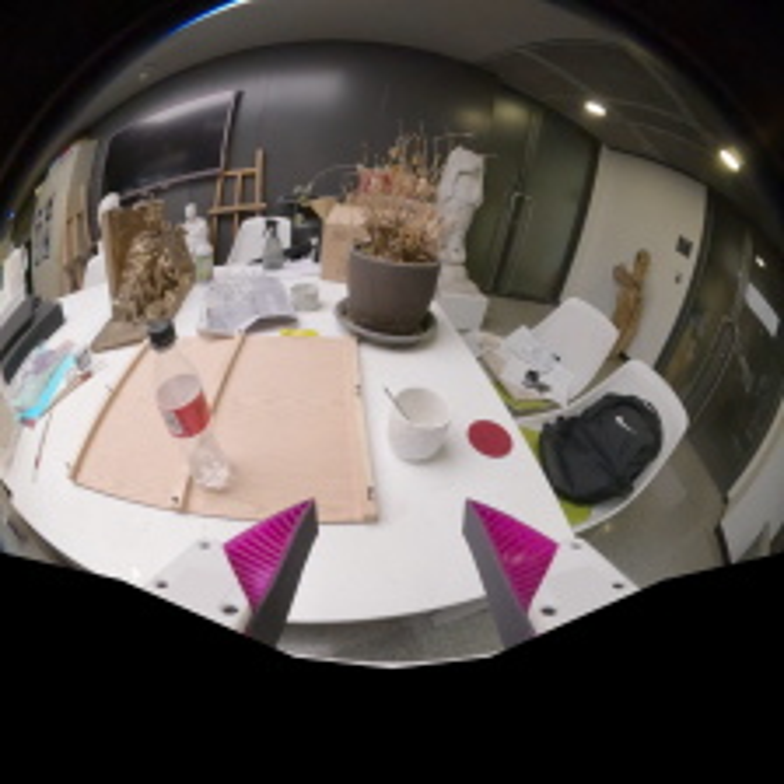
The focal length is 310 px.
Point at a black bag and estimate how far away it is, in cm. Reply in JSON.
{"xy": [593, 456], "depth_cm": 78.4}
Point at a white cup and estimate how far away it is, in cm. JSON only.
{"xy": [414, 435], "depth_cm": 42.5}
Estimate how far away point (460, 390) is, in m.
0.638
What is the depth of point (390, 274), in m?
0.619
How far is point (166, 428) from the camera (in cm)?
41.9
